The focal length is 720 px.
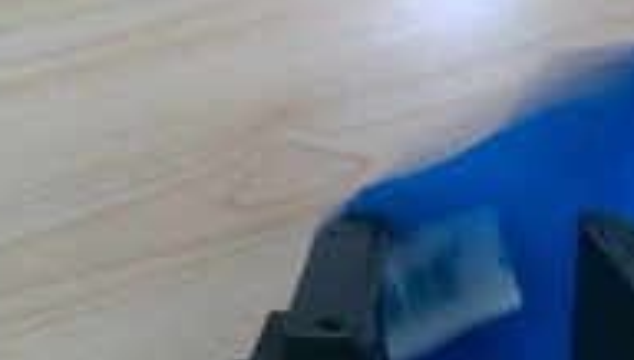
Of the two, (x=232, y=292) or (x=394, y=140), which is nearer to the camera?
(x=232, y=292)

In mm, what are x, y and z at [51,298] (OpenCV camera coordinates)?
(-49, 22, 140)

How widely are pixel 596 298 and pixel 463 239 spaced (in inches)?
1.47

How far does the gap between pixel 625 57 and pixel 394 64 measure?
0.061m

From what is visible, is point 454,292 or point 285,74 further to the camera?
point 285,74

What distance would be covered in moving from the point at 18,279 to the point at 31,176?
2.5 centimetres

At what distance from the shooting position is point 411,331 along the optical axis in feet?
0.378

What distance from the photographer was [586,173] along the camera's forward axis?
15.5 centimetres

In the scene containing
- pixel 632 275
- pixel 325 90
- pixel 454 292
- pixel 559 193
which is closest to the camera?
pixel 632 275

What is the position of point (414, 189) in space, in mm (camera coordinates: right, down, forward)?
(19, 2, 135)

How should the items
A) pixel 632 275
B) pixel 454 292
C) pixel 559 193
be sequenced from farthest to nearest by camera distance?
1. pixel 559 193
2. pixel 454 292
3. pixel 632 275

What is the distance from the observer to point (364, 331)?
0.075 m

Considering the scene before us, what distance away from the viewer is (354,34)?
0.185m

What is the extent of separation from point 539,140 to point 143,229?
0.088 metres

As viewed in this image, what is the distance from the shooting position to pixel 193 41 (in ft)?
0.600

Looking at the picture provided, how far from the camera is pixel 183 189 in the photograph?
0.508 ft

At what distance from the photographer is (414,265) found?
0.388 feet

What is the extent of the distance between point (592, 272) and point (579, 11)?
12.0 centimetres

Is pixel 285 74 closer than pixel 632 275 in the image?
No

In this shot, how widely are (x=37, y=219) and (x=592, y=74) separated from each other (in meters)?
0.132

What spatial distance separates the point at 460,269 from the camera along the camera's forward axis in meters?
0.122

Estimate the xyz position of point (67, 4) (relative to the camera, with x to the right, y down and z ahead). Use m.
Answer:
(-0.061, -0.043, 0.191)

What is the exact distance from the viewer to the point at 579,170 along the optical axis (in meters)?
0.156
